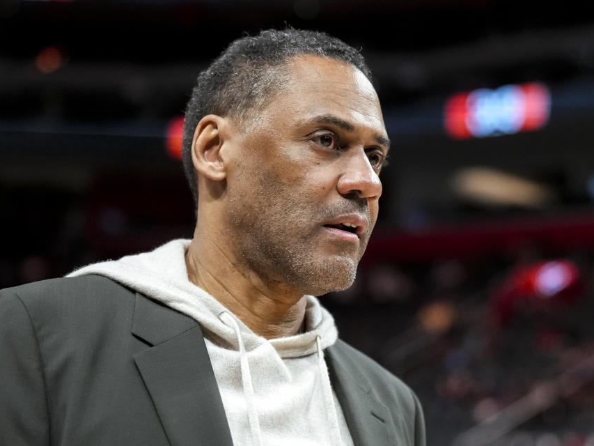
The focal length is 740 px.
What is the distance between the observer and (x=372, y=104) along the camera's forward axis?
63.9 inches

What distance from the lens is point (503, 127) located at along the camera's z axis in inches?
553

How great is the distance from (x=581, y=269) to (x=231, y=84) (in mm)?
12091

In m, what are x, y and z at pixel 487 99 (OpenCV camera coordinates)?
(3.69, -2.40, 14.40)

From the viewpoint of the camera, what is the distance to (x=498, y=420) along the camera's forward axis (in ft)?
29.3

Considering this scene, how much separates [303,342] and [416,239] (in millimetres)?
13296

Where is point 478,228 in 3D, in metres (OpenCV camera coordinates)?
(3.45, 0.11, 14.14)

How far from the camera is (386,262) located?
15.1 meters

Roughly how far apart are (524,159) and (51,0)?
11.1 m

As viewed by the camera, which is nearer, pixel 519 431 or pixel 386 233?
pixel 519 431

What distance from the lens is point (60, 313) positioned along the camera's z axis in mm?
1328

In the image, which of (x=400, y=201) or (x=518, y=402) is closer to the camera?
(x=518, y=402)

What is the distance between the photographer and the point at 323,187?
148 centimetres

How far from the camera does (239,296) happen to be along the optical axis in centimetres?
157

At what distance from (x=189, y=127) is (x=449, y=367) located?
10.2m

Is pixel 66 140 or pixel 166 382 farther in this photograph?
pixel 66 140

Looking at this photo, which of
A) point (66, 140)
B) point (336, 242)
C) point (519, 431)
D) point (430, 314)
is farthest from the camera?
point (66, 140)

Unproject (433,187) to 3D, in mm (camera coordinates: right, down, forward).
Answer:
(3144, -826, 17097)

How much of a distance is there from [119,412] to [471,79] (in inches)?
596

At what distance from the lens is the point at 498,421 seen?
889 cm

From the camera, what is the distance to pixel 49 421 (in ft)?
4.06

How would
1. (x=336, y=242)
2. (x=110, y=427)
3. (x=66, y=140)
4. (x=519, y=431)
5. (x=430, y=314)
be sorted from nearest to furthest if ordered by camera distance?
(x=110, y=427), (x=336, y=242), (x=519, y=431), (x=430, y=314), (x=66, y=140)

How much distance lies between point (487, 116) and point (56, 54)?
10238mm
